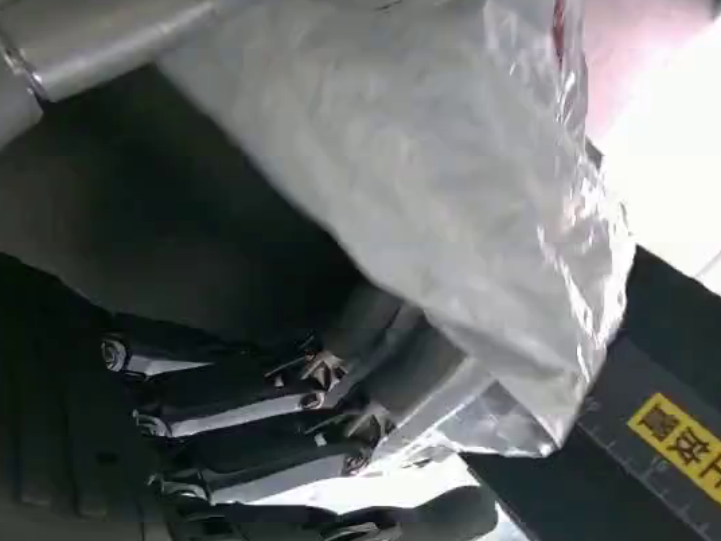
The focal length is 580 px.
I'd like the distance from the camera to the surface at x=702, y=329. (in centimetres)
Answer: Approx. 28.1 cm.
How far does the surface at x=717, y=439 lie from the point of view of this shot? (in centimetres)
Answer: Approx. 26.0 cm.
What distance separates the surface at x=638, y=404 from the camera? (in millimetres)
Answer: Approx. 279 mm.
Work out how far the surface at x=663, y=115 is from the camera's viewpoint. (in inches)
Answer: Approx. 16.5 in.
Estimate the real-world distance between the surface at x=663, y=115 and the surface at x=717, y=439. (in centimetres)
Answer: Approx. 25.4 cm.
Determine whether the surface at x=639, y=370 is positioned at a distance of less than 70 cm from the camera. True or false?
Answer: True.
